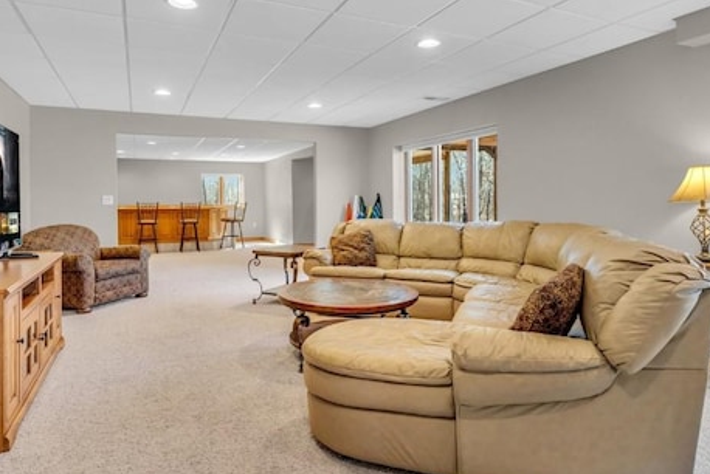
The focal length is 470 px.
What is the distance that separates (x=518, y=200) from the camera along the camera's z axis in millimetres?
4988

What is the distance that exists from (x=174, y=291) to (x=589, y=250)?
16.1 feet

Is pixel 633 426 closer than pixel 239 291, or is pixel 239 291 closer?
pixel 633 426

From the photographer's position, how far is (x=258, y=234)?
1377 centimetres

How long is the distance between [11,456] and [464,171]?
577 cm

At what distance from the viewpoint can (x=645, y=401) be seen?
1753 mm

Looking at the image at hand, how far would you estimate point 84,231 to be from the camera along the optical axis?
533cm

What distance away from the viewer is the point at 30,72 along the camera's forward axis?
427 cm

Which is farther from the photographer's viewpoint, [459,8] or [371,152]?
[371,152]

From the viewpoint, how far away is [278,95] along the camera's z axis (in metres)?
5.36

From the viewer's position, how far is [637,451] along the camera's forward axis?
1.77 metres

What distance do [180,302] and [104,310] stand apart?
0.76m

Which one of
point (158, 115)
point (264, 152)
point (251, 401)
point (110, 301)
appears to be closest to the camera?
point (251, 401)

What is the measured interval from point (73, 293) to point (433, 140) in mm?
4669

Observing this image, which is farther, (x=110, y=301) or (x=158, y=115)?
(x=158, y=115)

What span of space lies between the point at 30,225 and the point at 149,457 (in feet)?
16.2

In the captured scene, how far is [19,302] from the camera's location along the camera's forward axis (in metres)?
2.44

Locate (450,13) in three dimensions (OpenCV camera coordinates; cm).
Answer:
(64, -150, 305)

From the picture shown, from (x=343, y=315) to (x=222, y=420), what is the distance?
92cm

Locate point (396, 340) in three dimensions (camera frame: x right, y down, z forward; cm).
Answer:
(19, 49, 228)

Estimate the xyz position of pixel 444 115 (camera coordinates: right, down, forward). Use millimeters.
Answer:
(1171, -1614, 6104)

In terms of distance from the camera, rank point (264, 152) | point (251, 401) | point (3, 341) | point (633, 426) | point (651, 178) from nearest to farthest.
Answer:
point (633, 426) → point (3, 341) → point (251, 401) → point (651, 178) → point (264, 152)

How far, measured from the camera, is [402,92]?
210 inches
